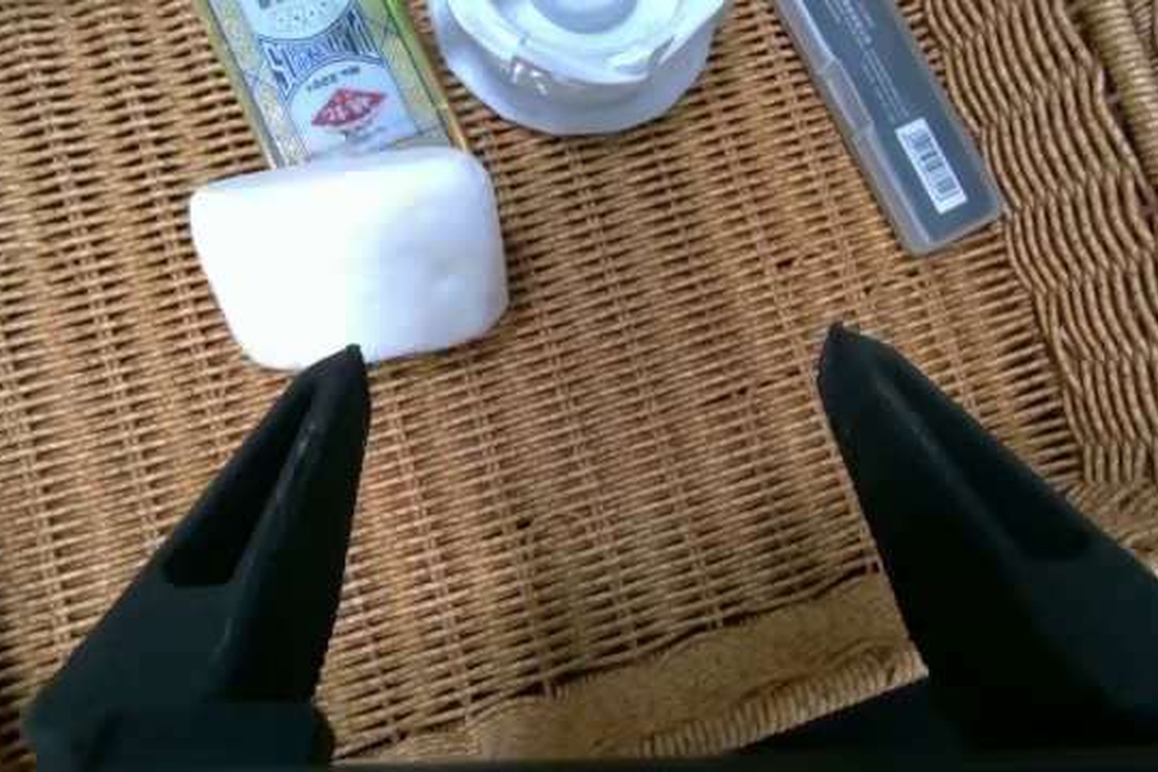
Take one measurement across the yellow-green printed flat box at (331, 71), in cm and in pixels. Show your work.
True span ≈ 6.1 cm
Endpoints: (234, 84), (421, 60)
Span in the image = √((421 - 234)² + (84 - 60)²) = 189 px
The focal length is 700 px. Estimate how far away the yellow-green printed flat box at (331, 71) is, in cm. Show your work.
Distance = focal length · true span / span in the image = 700 · 6.1 / 189 = 22.6 cm
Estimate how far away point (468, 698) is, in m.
0.228
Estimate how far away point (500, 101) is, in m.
0.241
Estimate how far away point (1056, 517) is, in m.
0.078
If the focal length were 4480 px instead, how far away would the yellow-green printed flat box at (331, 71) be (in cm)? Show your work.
Distance = focal length · true span / span in the image = 4480 · 6.1 / 189 = 144.6 cm
